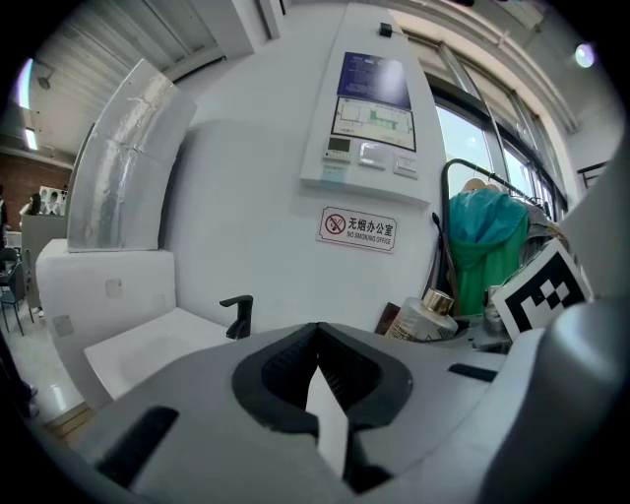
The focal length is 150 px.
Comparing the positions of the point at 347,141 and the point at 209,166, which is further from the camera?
the point at 209,166

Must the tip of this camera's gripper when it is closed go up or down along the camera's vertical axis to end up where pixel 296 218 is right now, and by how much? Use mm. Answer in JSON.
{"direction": "up", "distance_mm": 159}

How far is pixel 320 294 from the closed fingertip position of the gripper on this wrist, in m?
0.36

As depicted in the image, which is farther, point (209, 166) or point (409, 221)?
point (209, 166)

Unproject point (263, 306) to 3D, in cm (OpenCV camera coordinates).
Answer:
(-17.5, 18.8, 46.9)

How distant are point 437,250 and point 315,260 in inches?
15.46

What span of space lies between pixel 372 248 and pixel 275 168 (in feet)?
1.39

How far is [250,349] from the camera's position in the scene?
0.07 metres

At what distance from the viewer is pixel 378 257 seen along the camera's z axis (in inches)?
17.51

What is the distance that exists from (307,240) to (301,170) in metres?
0.22

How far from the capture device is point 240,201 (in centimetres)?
47.5

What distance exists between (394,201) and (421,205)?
0.09m

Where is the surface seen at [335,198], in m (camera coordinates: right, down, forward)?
(0.064, -0.169, 0.458)

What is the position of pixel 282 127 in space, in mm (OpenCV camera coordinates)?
(-126, -469, 460)

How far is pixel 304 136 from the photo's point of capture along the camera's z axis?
17.87 inches

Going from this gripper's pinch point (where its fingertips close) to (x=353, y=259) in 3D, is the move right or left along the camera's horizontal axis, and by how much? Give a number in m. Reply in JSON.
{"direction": "right", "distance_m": 0.112}

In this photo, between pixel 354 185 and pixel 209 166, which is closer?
pixel 354 185

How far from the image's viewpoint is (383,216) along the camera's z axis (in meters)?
0.45

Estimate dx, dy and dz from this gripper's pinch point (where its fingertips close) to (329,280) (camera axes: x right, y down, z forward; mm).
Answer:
(36, 37, 346)

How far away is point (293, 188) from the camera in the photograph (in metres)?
0.46

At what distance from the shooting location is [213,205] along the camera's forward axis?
1.580ft

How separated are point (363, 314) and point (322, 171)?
0.47 metres

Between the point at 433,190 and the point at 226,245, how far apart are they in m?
0.73

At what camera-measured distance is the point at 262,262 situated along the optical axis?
1.543ft

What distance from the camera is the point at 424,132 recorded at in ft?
1.27
